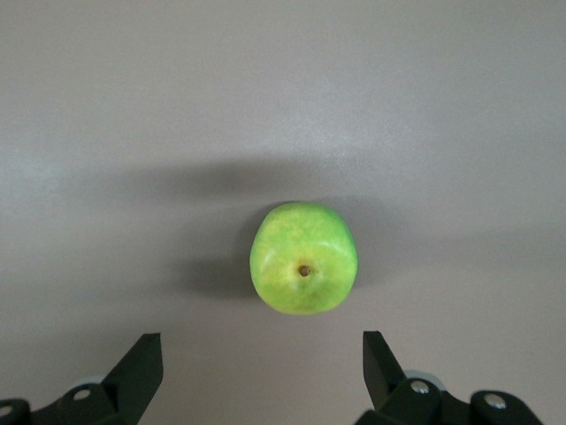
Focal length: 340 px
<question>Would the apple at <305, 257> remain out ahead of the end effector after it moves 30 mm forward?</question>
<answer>yes</answer>
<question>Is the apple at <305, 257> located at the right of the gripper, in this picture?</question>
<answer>yes</answer>
